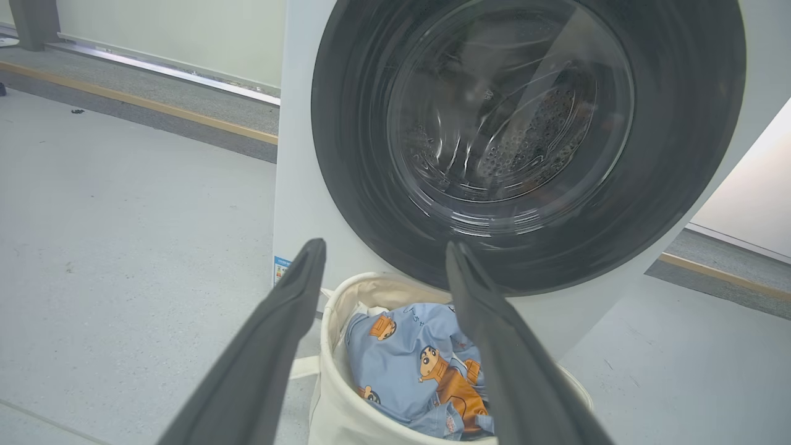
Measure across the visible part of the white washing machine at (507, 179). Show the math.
Physical span ≈ 62.3 cm
Edge pixels: (277, 179), (722, 179)
Apparent span = 722 − 277 = 445 px
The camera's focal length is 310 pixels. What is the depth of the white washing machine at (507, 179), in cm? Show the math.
Distance = focal length × physical span ÷ apparent span = 310 × 62.3 ÷ 445 = 43.4 cm
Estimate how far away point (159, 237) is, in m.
0.728
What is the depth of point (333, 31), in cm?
34.4
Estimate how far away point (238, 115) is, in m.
1.221
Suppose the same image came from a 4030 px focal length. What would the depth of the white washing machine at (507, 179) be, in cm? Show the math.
Distance = focal length × physical span ÷ apparent span = 4030 × 62.3 ÷ 445 = 564.2 cm
